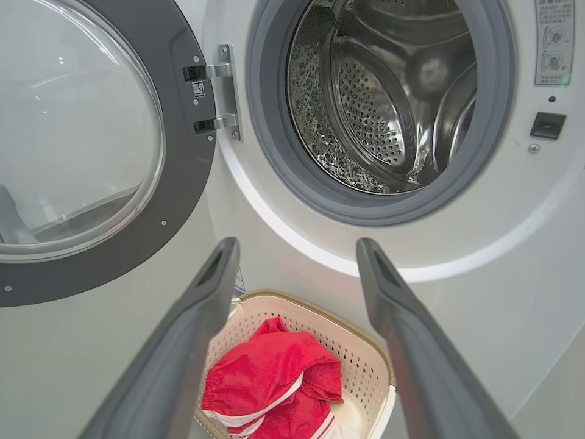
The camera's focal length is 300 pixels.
the spot at column 289, row 41 depth (from camera): 17.5 inches
range the spot at column 237, row 419 to the spot at column 109, row 58: 18.7 inches
d_depth(the spot at column 468, row 80, the spot at column 229, row 171): 3.2 inches
the spot at column 237, row 419 or the spot at column 109, row 58 farther away: the spot at column 237, row 419
the spot at column 540, row 338 camera range: 12.1 inches
